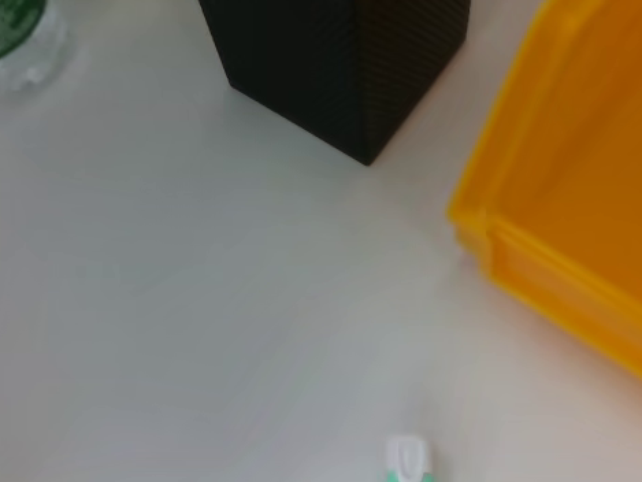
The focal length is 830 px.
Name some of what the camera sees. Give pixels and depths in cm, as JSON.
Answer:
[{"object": "trash can", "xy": [639, 162], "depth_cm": 31.1}]

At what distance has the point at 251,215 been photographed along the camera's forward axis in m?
0.322

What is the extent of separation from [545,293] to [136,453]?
0.496 ft

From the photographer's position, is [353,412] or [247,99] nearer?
[353,412]

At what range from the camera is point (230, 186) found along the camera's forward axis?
0.328 metres

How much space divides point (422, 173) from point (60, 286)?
0.146 meters

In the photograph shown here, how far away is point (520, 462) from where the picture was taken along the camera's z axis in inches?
11.00

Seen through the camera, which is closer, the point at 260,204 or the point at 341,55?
the point at 341,55

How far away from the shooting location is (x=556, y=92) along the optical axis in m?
0.228

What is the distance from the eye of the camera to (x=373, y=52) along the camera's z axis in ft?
0.850

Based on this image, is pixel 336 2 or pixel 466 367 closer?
pixel 336 2

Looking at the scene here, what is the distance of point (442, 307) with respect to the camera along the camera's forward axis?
301 millimetres

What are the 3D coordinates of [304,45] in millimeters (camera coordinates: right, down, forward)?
(-5, -63, 268)

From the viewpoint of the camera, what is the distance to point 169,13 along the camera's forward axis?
0.361 meters

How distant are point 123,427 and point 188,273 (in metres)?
0.061

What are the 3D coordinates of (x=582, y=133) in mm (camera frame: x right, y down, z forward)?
(97, -40, 309)

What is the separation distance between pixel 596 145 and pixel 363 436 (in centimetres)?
13.9

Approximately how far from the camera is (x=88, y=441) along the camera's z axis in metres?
0.297
